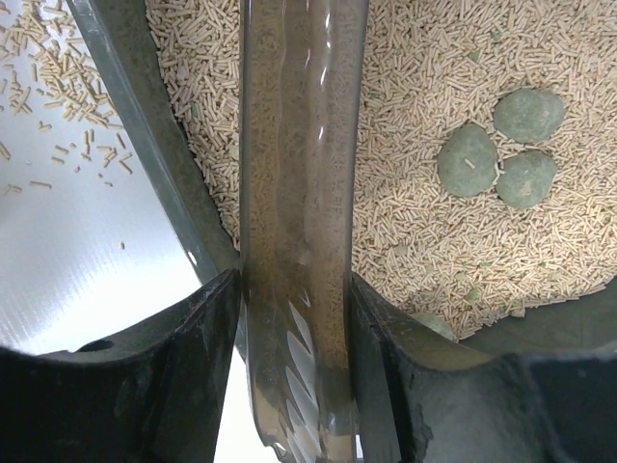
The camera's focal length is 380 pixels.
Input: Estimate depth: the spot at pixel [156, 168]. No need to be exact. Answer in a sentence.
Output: I'd say 134 mm.
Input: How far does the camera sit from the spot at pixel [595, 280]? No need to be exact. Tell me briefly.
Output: Close to 225 mm.
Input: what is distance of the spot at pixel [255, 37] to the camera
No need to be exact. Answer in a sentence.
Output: The spot at pixel [255, 37] sits about 113 mm away.
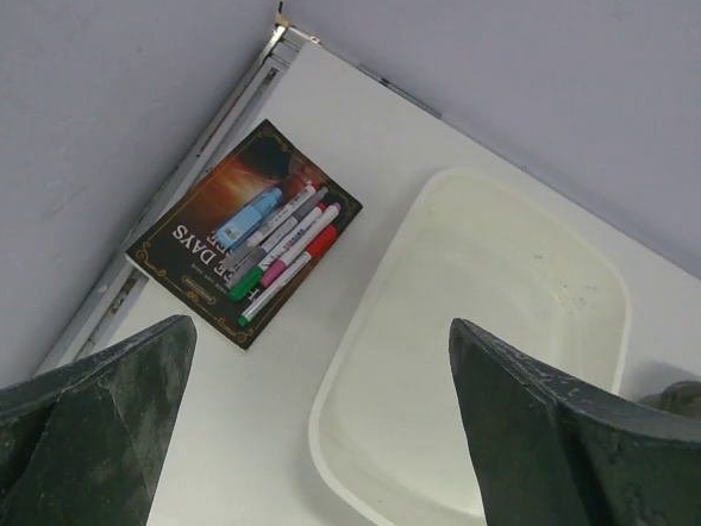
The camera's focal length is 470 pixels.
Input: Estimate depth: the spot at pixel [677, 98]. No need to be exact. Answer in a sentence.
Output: I'd say 477 mm.
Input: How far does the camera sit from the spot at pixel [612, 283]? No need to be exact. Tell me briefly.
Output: Close to 529 mm.
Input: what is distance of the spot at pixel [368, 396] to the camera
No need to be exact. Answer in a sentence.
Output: The spot at pixel [368, 396] sits about 474 mm away.
